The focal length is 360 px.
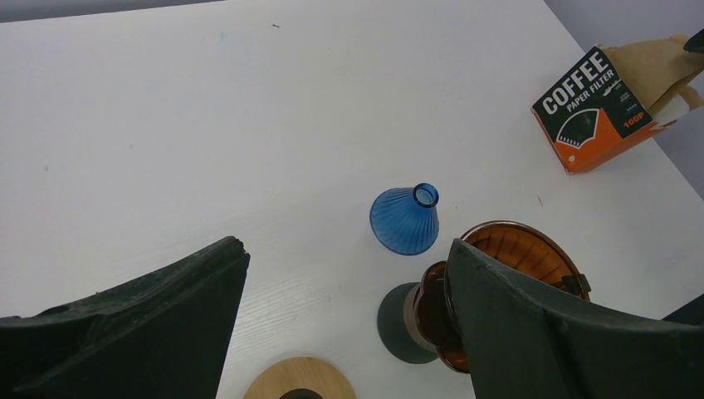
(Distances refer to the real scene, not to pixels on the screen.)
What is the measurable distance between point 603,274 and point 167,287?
0.579 m

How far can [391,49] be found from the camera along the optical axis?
605 mm

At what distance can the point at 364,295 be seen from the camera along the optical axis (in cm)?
42.8

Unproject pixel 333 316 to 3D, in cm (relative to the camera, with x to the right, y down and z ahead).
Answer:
(-2.7, 12.9, 41.2)

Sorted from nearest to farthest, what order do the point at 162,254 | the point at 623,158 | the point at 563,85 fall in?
the point at 162,254
the point at 563,85
the point at 623,158

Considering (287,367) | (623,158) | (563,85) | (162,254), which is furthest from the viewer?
(623,158)

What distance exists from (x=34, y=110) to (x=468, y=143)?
1.916 ft

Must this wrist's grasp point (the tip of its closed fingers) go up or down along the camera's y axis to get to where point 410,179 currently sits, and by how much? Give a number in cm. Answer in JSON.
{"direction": "up", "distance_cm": 4.9}

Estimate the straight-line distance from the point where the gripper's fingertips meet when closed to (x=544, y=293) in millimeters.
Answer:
80

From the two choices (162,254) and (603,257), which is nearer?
(162,254)

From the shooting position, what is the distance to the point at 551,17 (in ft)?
2.403

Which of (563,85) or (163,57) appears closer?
(163,57)

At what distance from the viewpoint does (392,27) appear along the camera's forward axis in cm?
62.6

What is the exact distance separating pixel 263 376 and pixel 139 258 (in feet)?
0.626

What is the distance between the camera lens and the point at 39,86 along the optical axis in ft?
1.499

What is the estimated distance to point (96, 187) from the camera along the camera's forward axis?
1.375 ft

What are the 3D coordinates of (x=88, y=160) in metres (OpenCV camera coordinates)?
(-0.324, -0.051, 0.430)

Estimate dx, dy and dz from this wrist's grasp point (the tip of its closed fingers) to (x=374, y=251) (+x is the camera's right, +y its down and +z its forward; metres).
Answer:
(0.027, 0.044, 0.303)

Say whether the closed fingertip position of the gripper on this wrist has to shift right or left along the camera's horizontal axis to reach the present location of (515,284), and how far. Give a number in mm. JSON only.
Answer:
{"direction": "right", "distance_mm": 46}

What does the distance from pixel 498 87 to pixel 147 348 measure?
652mm

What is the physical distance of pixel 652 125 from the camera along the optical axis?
46.1 centimetres

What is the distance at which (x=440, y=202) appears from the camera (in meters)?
0.501

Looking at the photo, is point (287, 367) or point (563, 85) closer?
point (287, 367)

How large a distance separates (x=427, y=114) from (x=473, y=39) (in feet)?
0.704

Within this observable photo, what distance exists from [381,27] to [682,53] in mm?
415

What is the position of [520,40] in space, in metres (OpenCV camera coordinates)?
(0.313, -0.311, 0.681)

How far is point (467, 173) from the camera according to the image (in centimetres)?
53.0
